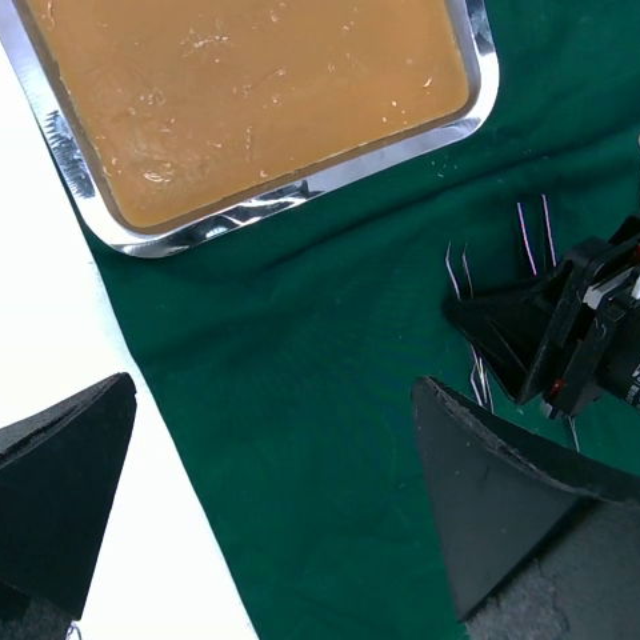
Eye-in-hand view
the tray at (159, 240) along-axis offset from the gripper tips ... 13 centimetres.
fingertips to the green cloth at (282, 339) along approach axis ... 11 centimetres.
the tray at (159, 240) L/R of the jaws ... Left.
